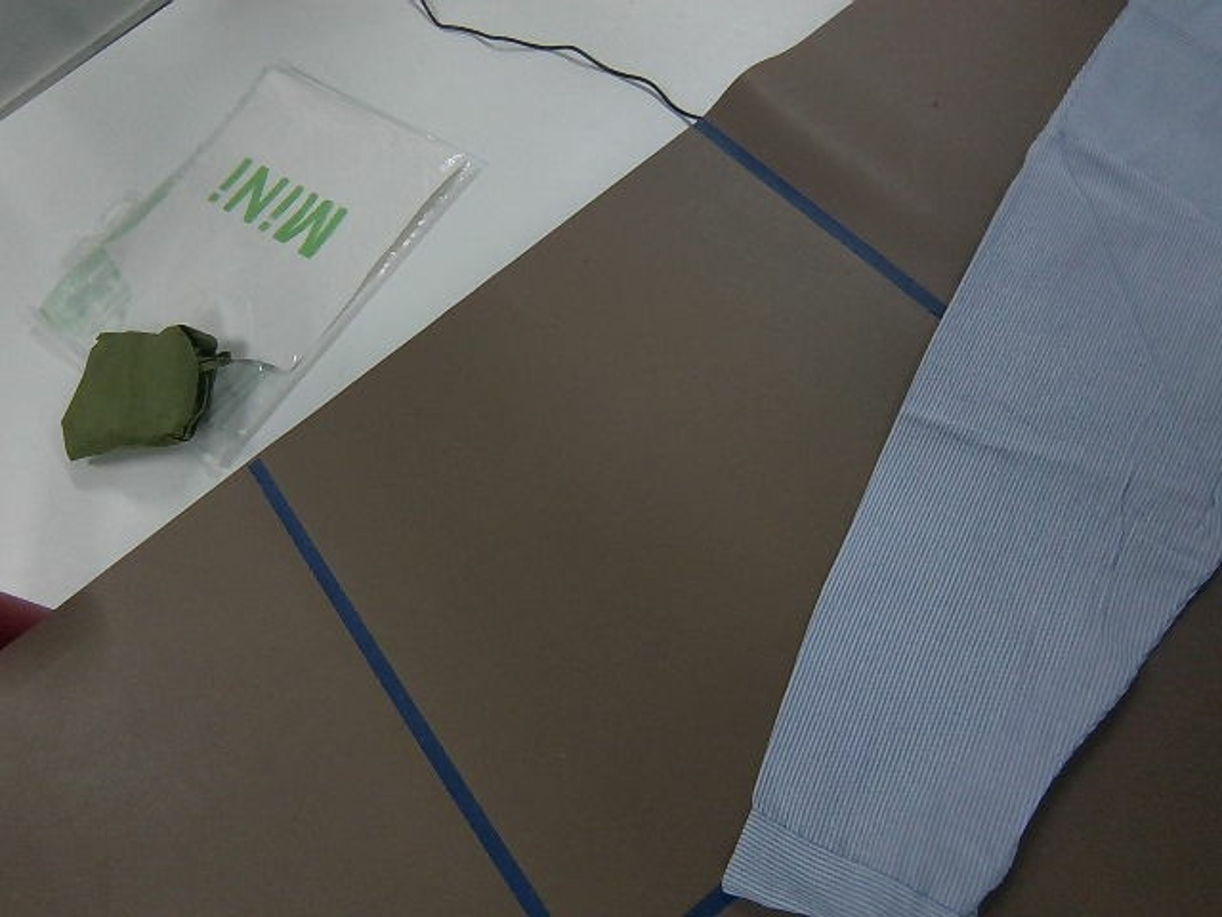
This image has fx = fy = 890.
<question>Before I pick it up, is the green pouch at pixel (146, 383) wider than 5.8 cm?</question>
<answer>Yes.</answer>
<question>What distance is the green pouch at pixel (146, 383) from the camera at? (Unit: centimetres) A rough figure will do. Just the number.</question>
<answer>73</answer>
